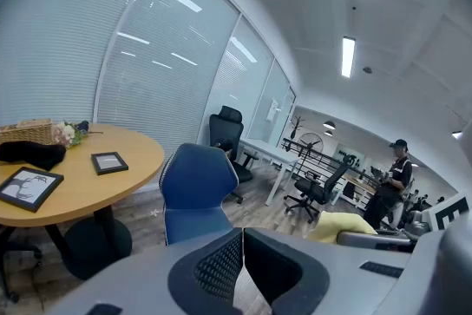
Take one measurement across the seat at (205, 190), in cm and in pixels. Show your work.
Actual span ≈ 42.6 cm
Opposite edges: (162, 195), (235, 187)
Apparent span = √((235 - 162)² + (195 - 187)²) = 73 px
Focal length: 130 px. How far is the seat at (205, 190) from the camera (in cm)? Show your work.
Depth = focal length × actual span / apparent span = 130 × 42.6 / 73 = 75.9 cm
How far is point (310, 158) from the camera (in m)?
3.61
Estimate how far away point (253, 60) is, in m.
1.62
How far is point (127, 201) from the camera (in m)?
1.02
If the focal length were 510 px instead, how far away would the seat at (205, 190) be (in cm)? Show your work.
Depth = focal length × actual span / apparent span = 510 × 42.6 / 73 = 297.6 cm
